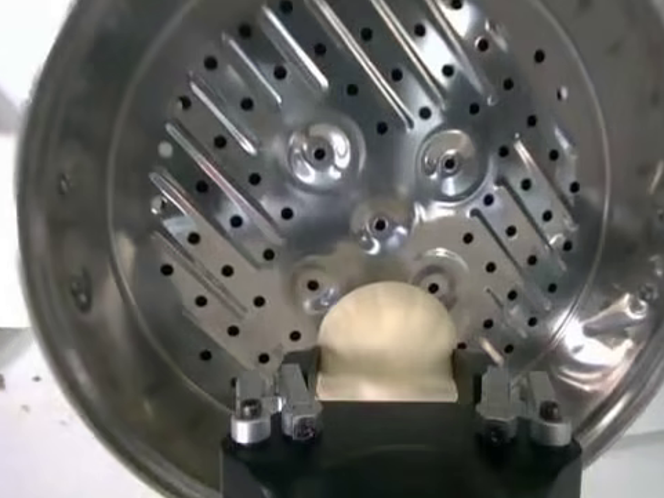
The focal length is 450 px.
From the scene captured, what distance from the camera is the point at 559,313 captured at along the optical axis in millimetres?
270

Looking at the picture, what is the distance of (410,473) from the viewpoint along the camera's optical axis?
4.94 inches

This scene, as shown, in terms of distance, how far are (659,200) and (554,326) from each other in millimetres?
94

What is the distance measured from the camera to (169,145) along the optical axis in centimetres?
23.3

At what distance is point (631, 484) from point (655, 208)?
36.3cm

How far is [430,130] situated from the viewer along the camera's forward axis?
242 millimetres

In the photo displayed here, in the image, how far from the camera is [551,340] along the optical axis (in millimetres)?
273

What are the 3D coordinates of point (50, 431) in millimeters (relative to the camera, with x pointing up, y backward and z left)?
(-161, -415, 248)

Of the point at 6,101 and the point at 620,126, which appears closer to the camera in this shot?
the point at 620,126

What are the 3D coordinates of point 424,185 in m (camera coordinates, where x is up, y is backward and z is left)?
(0.035, -0.249, -0.052)

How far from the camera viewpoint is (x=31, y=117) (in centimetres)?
18.2

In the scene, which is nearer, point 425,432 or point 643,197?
point 425,432

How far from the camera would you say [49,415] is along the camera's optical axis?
411 mm

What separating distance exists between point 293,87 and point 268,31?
29 mm

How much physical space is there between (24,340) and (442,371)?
35.1 cm

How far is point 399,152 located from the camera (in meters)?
0.24

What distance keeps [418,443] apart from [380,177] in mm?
146

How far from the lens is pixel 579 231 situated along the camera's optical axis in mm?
260

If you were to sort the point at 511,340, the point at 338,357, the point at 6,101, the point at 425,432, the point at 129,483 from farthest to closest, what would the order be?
the point at 129,483, the point at 6,101, the point at 511,340, the point at 338,357, the point at 425,432

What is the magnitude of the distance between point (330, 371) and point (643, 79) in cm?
20.9

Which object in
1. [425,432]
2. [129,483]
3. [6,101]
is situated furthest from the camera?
[129,483]

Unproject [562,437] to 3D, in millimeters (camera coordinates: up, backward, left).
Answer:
(-61, -139, -74)

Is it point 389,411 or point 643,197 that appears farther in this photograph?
point 643,197
